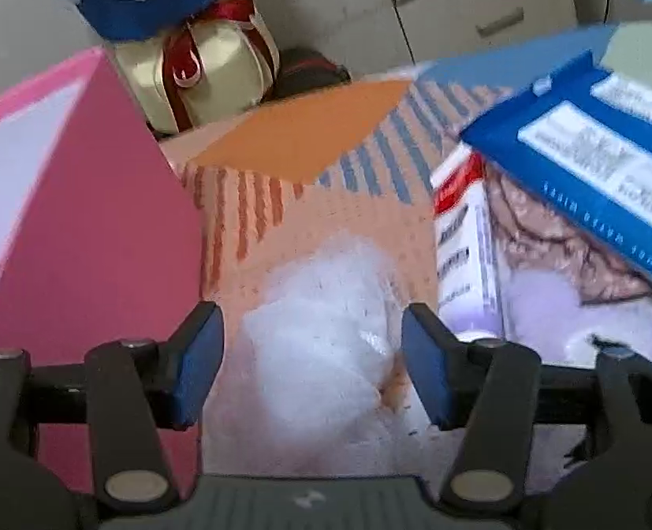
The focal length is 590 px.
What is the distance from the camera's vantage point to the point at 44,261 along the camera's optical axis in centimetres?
15.2

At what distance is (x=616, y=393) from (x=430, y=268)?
15.4 cm

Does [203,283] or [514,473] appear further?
[203,283]

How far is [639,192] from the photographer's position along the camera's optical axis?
0.174 meters

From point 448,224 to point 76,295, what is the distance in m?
0.140

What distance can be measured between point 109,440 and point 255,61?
0.666 metres

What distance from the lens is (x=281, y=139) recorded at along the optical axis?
0.371 m

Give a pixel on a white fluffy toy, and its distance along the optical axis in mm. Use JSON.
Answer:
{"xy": [322, 323], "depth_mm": 167}

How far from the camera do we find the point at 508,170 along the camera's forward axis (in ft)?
0.668

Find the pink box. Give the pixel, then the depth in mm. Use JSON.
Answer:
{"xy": [110, 197], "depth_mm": 206}

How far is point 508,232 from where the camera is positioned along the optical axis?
0.691ft

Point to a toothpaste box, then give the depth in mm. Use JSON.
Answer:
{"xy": [463, 237], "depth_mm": 210}

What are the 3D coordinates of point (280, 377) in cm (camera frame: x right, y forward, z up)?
(-1.2, 15.9, -3.1)

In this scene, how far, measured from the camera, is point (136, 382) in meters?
0.089

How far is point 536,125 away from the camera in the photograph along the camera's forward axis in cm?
20.3

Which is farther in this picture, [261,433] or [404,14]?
[404,14]

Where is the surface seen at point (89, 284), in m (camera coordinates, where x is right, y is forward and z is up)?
(-0.073, 0.173, -0.007)

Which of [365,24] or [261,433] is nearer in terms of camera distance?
[261,433]

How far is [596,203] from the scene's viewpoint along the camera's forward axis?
17.9 cm

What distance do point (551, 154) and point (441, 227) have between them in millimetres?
57
